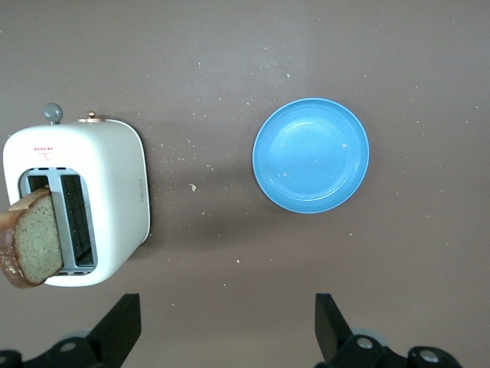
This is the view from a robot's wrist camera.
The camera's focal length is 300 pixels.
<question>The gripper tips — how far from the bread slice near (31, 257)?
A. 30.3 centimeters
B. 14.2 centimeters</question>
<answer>A</answer>
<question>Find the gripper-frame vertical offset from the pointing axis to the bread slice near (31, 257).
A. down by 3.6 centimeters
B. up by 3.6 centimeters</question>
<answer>A</answer>
